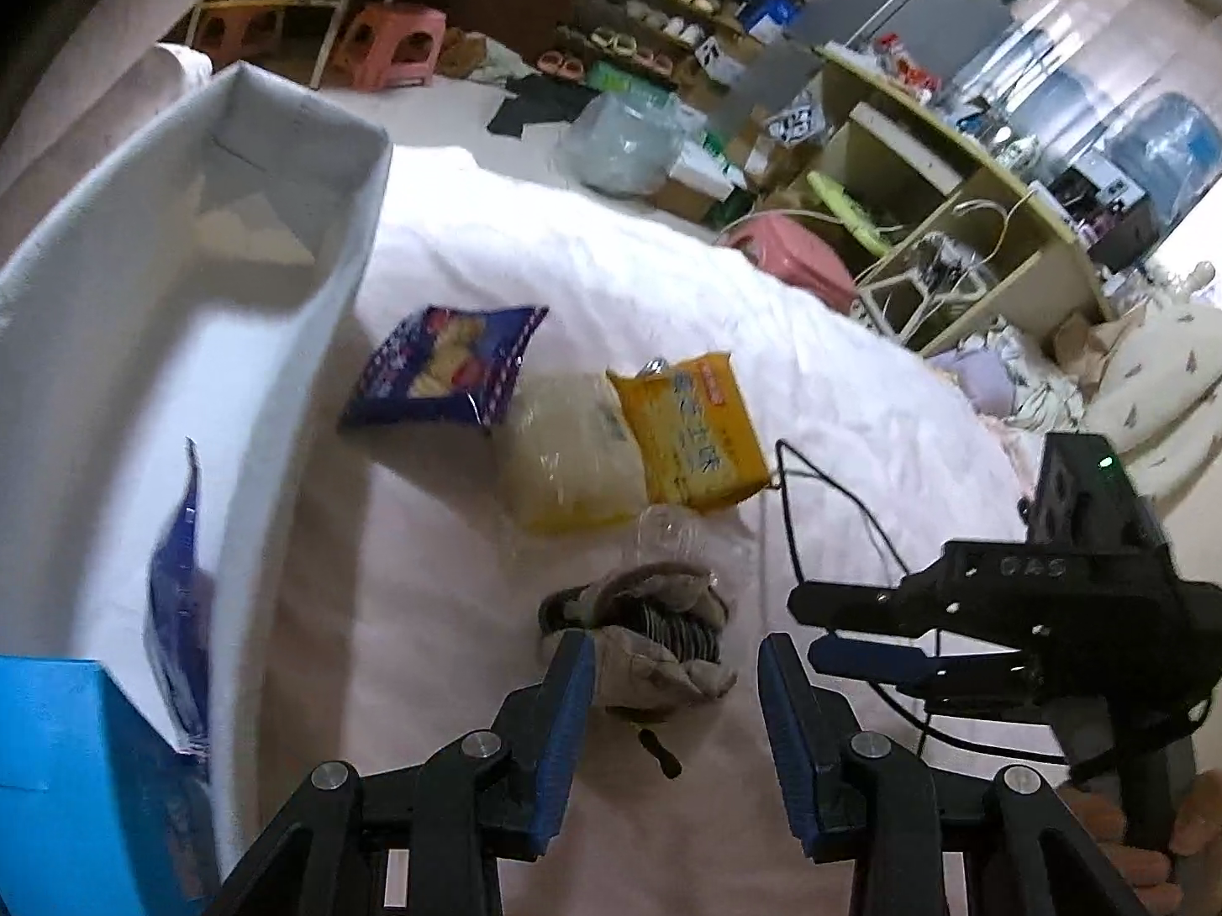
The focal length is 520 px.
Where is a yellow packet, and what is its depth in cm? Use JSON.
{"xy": [688, 416], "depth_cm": 28.3}
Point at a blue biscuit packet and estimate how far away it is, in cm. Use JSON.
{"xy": [450, 363], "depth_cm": 20.2}
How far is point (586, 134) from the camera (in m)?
0.99
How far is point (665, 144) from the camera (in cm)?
101.6
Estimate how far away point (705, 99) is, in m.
1.50
